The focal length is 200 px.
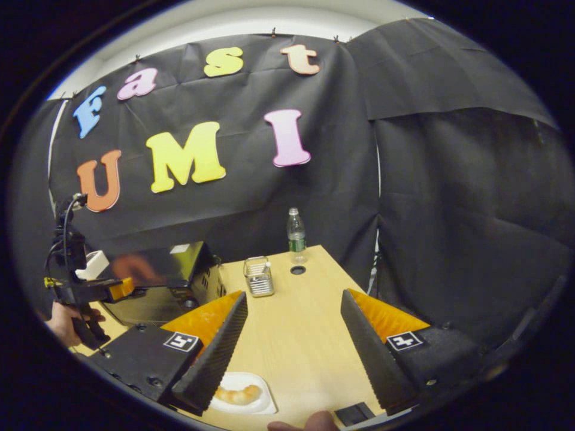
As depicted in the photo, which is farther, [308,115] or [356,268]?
[356,268]

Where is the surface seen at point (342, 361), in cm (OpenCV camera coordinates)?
(10.6, 32.6, 26.0)

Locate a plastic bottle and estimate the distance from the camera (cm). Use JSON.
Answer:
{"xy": [296, 234], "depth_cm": 66.5}

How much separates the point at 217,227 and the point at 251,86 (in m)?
0.798

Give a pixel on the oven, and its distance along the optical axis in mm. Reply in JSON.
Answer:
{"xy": [159, 281], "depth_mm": 313}

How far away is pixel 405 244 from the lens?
0.824m

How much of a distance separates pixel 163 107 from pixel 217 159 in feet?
1.452

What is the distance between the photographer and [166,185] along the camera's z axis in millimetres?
727

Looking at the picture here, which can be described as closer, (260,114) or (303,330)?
(303,330)

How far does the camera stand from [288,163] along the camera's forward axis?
2.739ft

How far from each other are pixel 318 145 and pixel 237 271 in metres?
0.723

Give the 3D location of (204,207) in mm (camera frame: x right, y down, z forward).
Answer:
(-366, -42, 790)

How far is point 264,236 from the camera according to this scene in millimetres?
878

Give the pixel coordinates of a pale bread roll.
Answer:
(237, 394)

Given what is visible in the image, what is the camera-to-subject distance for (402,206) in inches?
31.96

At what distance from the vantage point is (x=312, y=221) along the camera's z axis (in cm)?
91.6

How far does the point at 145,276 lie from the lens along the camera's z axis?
1.076 feet

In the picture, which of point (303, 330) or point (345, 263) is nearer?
point (303, 330)

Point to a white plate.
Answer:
(266, 406)

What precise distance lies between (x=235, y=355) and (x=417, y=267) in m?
0.873

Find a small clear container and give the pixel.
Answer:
(259, 276)

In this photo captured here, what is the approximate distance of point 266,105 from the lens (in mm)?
767
